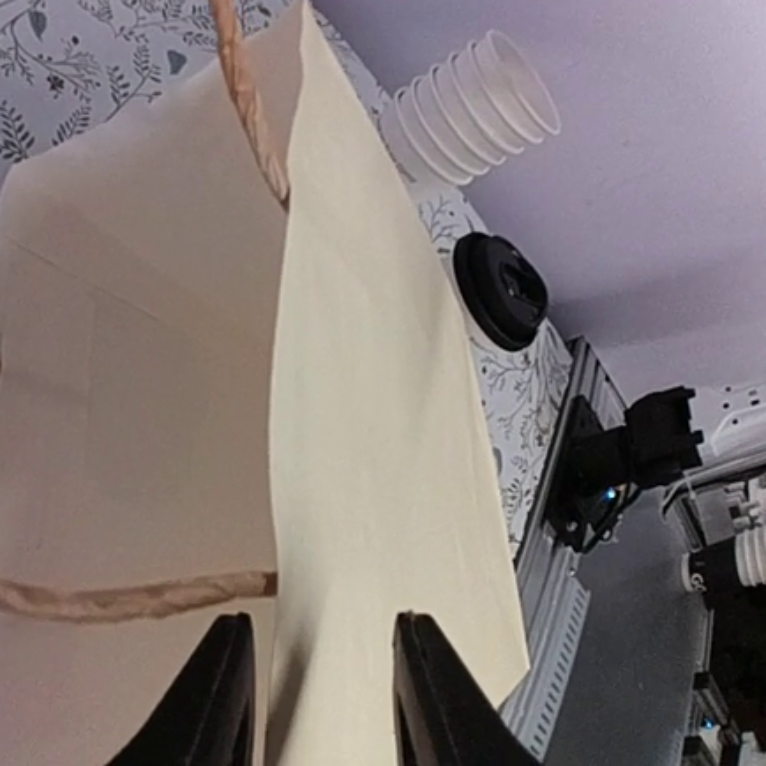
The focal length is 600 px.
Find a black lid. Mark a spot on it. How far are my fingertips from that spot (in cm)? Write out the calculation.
Where the fingertips would meet: pixel (325, 638), depth ≈ 9.4 cm
Black lid: pixel (502, 290), depth ≈ 39.0 cm
Forward = object depth - fingertip depth = 39.0 - 9.4 = 29.6 cm
Right of the fingertips ≈ 11.9 cm
Down from the fingertips ≈ -8.1 cm
Straight-line distance = √(forward² + right² + down²) = √(29.6² + 11.9² + (-8.1)²) = 32.9 cm
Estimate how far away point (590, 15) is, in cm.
55.3
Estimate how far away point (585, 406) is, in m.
0.670
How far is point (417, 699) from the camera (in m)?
0.071
